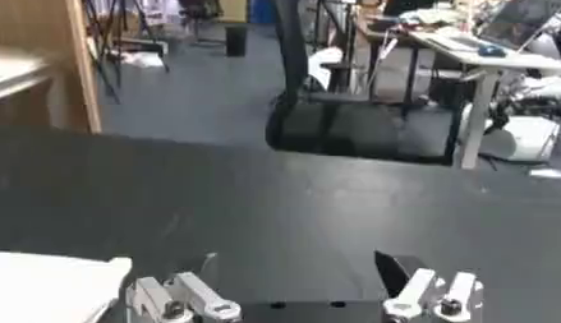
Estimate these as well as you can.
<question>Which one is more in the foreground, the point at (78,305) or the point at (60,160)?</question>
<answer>The point at (78,305)</answer>
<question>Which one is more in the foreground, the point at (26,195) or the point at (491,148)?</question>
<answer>The point at (26,195)</answer>
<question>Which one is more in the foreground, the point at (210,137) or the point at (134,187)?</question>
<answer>The point at (134,187)</answer>
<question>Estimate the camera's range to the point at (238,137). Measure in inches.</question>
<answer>111 inches</answer>
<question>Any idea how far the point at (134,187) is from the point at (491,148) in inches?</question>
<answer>98 inches</answer>
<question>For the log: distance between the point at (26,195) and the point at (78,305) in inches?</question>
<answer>9 inches</answer>
